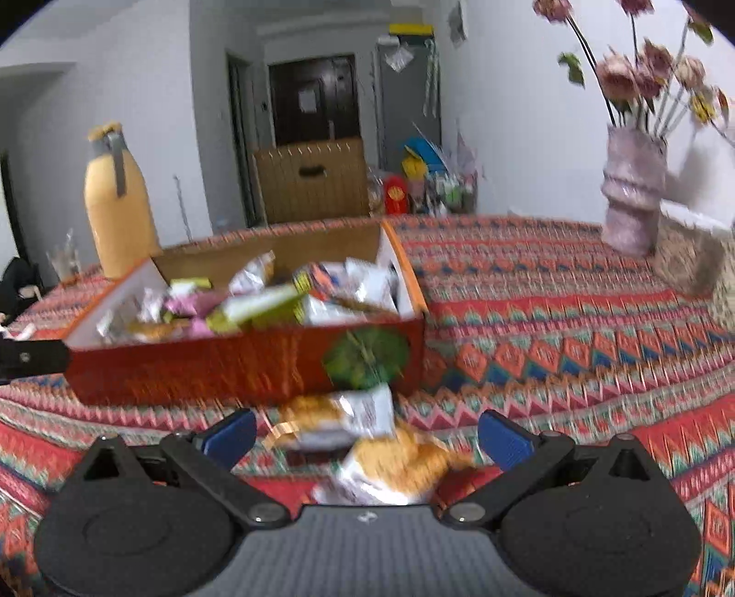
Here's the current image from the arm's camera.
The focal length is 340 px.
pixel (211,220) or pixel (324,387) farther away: pixel (211,220)
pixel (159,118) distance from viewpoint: 199 cm
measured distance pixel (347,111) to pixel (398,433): 479 cm
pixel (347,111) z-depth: 390 cm
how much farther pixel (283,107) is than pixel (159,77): 203 cm
